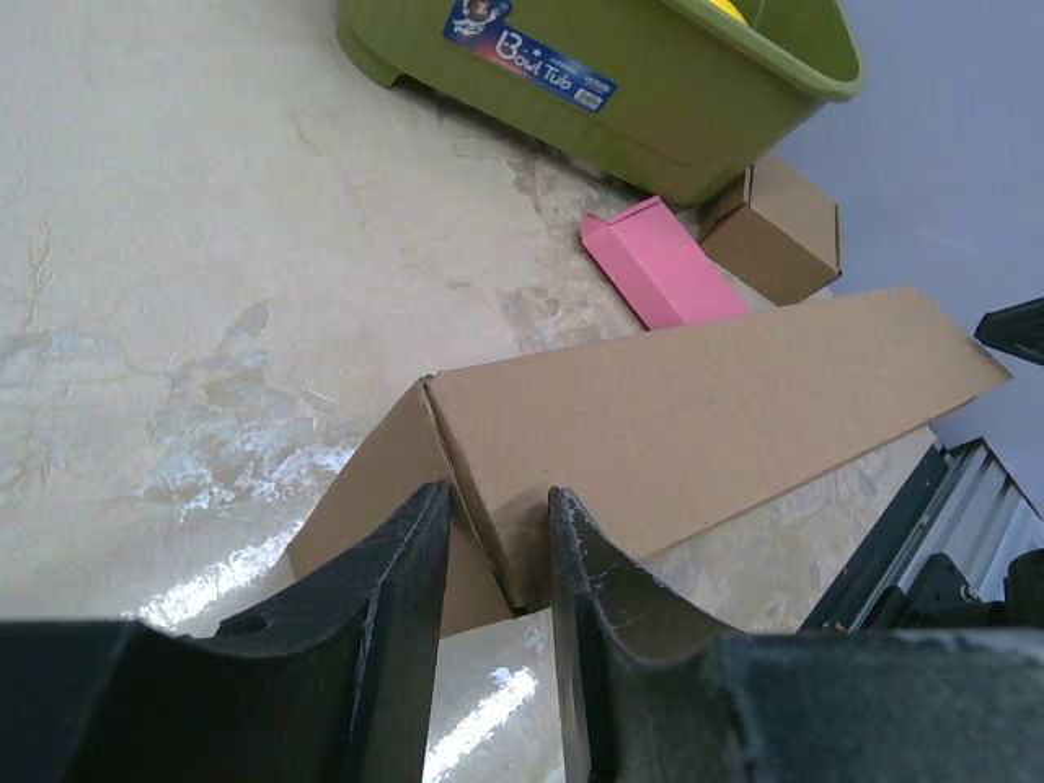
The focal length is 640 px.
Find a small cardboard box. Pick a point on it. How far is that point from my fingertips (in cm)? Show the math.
Where the fingertips would meet: pixel (497, 502), depth ≈ 14.8 cm
Small cardboard box: pixel (783, 229), depth ≈ 52.6 cm
Forward = object depth − fingertip depth = 52.6 − 14.8 = 37.8 cm
Right of the fingertips ≈ 21.7 cm
Down from the fingertips ≈ -16.4 cm
Total distance = √(forward² + right² + down²) = √(37.8² + 21.7² + (-16.4)²) = 46.6 cm
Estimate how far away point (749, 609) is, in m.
0.412
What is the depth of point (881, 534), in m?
0.516
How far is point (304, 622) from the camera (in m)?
0.075
